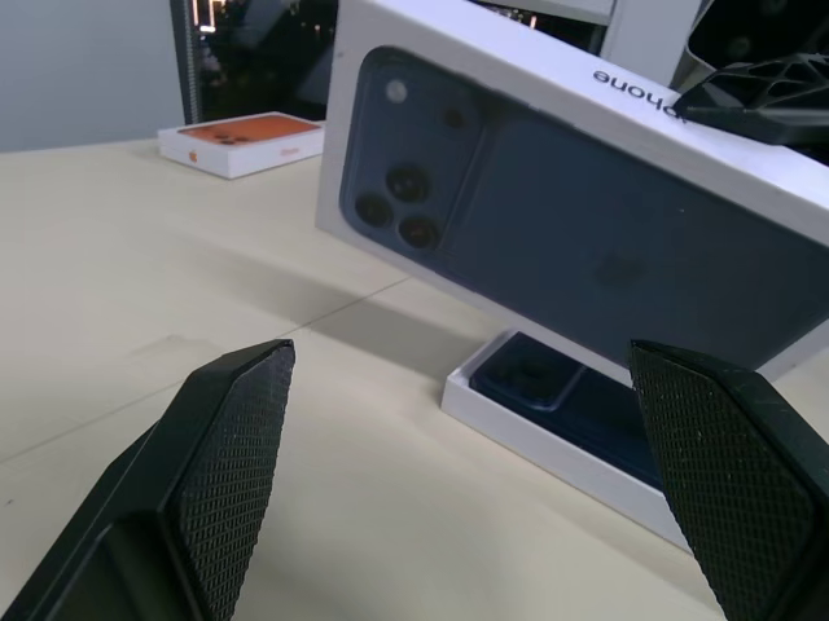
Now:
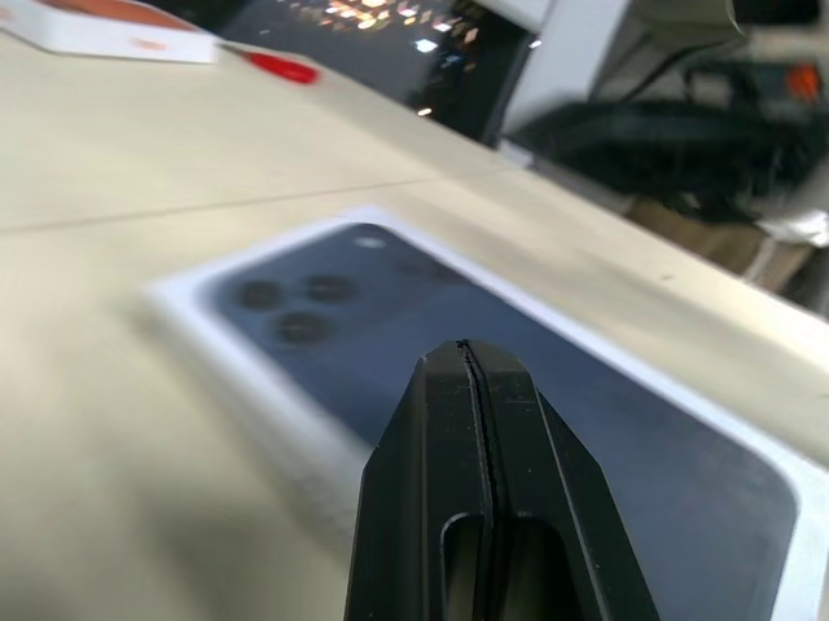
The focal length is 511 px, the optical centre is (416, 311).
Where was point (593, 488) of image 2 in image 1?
on the gripper
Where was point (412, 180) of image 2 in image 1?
hidden
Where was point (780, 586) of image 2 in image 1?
out of view
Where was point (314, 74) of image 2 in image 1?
hidden
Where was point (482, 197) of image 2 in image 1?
hidden
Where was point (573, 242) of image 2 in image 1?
hidden
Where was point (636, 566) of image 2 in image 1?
on the gripper
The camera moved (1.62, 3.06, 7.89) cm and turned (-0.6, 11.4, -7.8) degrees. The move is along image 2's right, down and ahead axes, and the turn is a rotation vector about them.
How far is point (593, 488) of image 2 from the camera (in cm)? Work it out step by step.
In image 1: it moves with the camera, so can't triangulate
Estimated depth ≈ 6.2 cm
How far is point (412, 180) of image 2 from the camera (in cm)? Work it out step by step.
In image 1: hidden, so can't triangulate
Estimated depth ≈ 43.6 cm
